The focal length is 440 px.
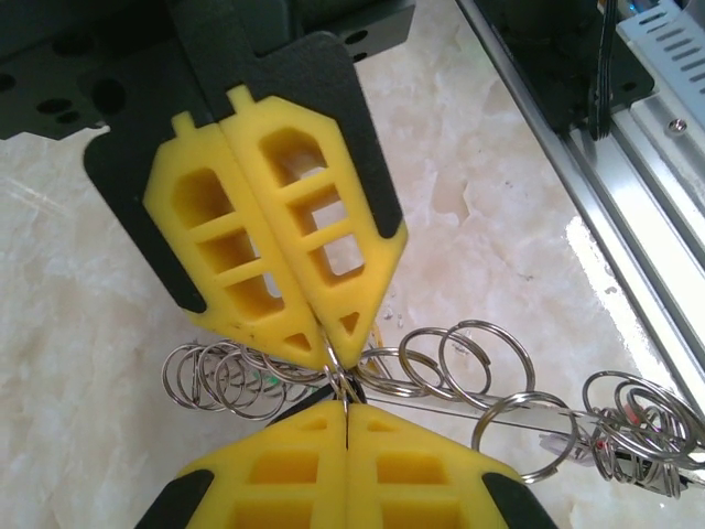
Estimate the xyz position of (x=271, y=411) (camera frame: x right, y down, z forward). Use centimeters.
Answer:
(-5.3, 10.2, 30.9)

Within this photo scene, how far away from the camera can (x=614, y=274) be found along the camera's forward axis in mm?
270

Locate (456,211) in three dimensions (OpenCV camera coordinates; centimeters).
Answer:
(8.2, -4.2, 31.8)

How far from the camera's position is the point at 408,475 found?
0.073m

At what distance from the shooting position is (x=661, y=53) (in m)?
0.309

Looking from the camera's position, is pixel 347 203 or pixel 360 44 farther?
pixel 360 44

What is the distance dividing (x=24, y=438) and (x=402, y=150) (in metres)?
0.406

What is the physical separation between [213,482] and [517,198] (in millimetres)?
294

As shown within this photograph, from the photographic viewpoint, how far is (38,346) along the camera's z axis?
0.404 m

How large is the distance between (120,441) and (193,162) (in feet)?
1.121

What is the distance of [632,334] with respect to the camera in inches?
10.06

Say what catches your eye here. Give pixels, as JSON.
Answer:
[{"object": "keyring", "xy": [478, 396]}]

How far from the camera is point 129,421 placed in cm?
34.5

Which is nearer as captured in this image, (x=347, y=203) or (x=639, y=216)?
(x=347, y=203)

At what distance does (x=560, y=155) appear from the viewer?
12.14 inches

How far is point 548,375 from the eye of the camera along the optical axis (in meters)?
0.262

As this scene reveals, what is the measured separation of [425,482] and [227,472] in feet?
0.107

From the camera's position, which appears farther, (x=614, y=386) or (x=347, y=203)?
(x=614, y=386)
